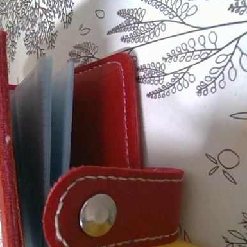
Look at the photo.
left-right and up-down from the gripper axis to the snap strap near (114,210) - Left: 5 mm; up: 32 mm.
